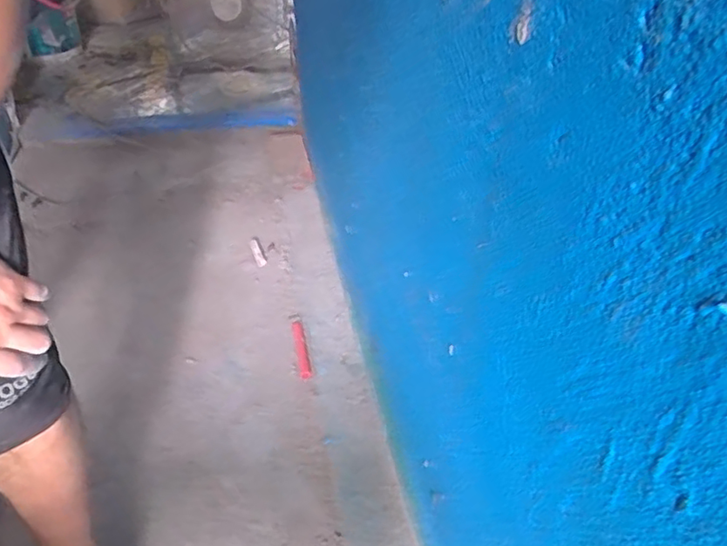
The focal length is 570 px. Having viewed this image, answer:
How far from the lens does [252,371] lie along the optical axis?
1.086 meters

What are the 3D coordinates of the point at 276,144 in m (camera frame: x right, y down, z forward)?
(-0.247, -0.366, 1.622)

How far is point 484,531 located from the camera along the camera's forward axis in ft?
1.733

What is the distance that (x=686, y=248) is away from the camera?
0.233 m

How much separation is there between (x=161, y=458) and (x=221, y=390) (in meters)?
0.157

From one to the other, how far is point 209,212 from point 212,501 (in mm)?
823

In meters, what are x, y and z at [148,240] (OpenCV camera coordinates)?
(-0.537, -0.082, 1.423)

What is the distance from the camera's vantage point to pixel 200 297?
1259mm

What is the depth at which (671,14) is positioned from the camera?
0.226 m

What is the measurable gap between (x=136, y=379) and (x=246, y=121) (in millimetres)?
982

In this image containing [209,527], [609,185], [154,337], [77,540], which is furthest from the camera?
[154,337]

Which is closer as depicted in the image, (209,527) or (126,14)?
(209,527)

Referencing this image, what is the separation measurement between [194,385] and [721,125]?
100.0cm

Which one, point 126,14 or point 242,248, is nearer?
point 242,248

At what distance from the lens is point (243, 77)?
191.6 centimetres

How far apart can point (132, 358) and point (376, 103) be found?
2.442 ft

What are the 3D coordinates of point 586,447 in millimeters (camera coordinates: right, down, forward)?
(128, 100, 327)

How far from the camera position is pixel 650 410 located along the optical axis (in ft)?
0.877

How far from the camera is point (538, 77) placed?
1.078ft

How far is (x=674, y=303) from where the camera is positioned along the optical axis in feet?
0.794

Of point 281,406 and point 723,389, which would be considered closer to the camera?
point 723,389

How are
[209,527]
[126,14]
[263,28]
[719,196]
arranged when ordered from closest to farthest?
[719,196]
[209,527]
[263,28]
[126,14]

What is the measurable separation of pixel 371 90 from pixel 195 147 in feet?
3.641
